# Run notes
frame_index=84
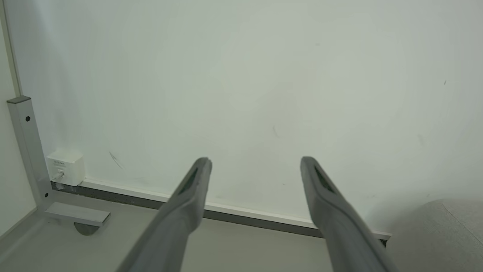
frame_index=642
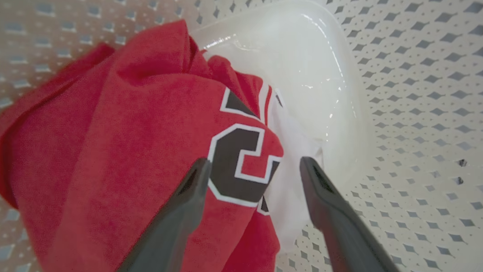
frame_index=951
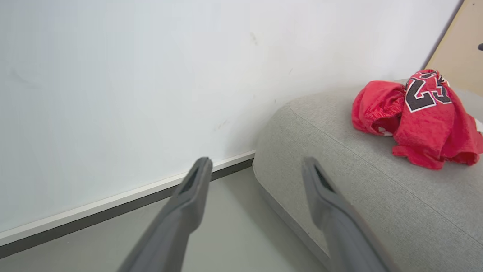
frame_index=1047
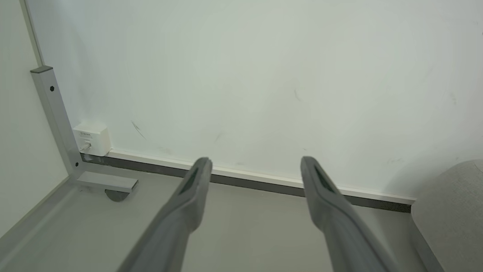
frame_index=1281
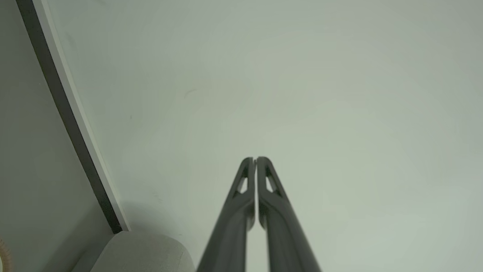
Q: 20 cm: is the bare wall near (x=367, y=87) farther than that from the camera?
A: Yes
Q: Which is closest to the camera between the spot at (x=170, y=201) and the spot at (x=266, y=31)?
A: The spot at (x=266, y=31)
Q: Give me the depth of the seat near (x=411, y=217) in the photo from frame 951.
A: 33.2 cm
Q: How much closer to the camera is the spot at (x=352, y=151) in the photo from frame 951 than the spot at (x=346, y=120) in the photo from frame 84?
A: 17.2 cm
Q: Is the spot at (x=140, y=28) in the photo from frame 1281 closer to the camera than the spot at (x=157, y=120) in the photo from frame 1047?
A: Yes
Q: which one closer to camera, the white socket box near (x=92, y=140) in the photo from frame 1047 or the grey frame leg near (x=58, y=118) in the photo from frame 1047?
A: The grey frame leg
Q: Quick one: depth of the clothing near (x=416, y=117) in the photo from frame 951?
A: 35.3 cm
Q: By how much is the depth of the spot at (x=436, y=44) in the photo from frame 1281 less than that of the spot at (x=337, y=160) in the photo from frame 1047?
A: 23.3 cm
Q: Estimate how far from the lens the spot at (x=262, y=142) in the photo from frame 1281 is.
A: 62.0 cm
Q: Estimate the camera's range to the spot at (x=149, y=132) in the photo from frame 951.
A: 48.3 cm
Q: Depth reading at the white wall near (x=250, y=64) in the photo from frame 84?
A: 53.1 cm
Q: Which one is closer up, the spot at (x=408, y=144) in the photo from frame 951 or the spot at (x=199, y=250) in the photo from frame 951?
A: The spot at (x=408, y=144) in the photo from frame 951
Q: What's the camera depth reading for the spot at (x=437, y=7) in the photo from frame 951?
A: 97.9 cm
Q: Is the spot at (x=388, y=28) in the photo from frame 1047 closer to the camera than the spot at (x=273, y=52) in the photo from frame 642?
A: No
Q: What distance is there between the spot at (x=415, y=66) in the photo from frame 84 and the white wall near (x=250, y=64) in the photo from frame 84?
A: 40.4 cm
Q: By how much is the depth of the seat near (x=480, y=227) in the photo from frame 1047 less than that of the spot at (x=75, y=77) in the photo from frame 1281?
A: 13.5 cm
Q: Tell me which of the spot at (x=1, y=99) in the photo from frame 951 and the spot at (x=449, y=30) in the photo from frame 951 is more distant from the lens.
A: The spot at (x=449, y=30) in the photo from frame 951
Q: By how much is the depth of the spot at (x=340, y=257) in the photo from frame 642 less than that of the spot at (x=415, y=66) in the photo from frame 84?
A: 45.0 cm
